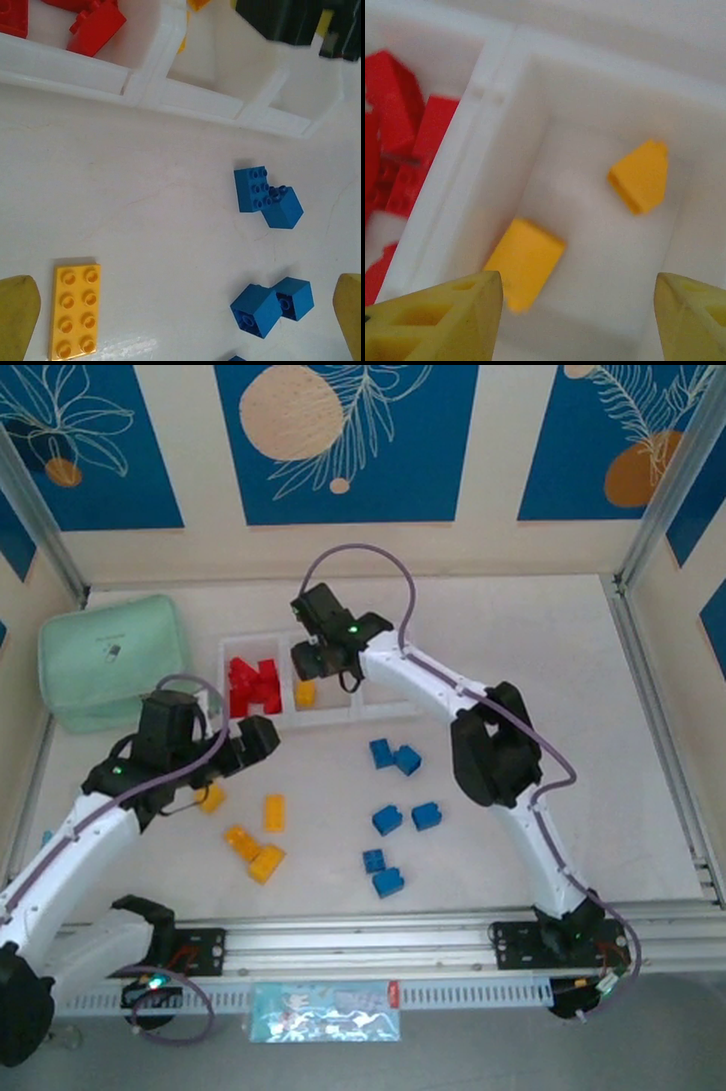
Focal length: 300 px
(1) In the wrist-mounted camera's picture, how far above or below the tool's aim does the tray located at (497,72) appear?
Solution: Moving 2 inches up aligns it.
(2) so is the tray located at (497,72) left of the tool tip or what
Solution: Yes.
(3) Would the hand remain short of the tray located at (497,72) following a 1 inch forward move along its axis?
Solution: Yes.
